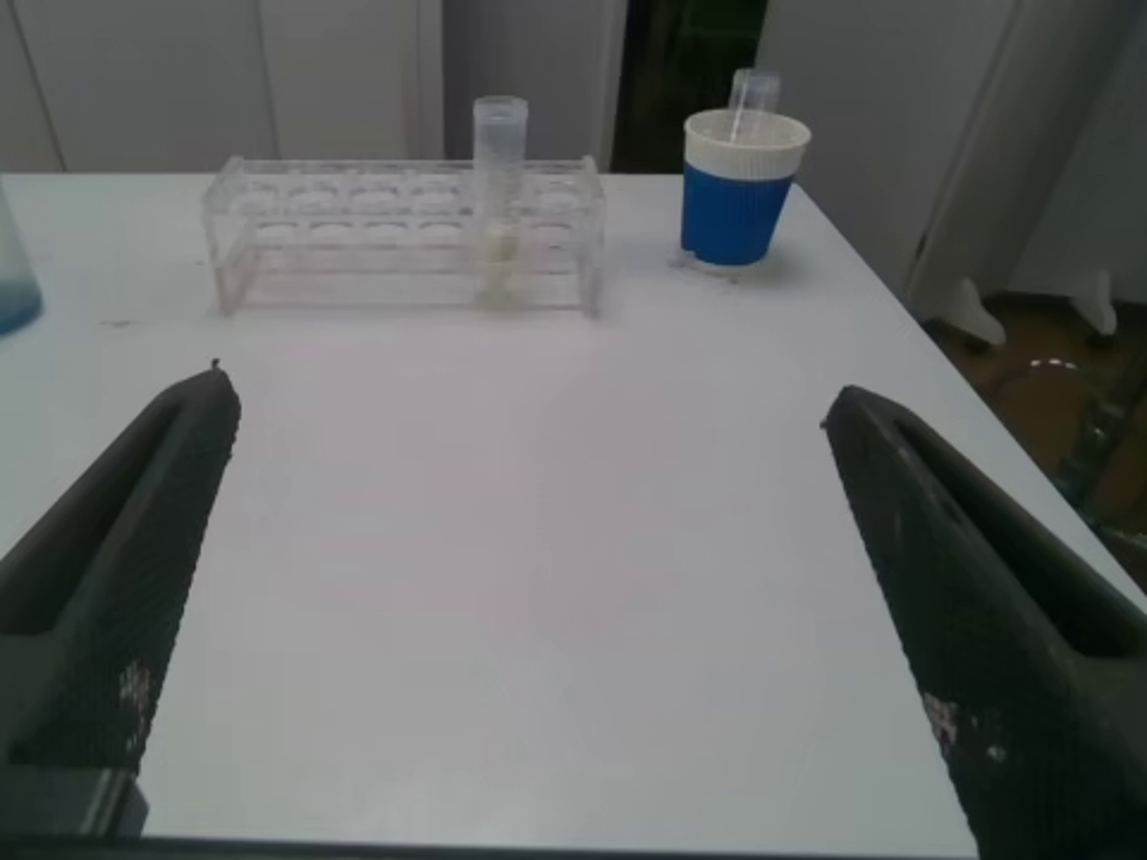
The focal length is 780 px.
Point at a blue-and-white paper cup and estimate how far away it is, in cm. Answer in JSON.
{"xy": [741, 170], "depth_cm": 47.8}
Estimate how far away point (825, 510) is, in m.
0.348
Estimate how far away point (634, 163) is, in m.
2.407
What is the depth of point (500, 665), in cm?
28.8
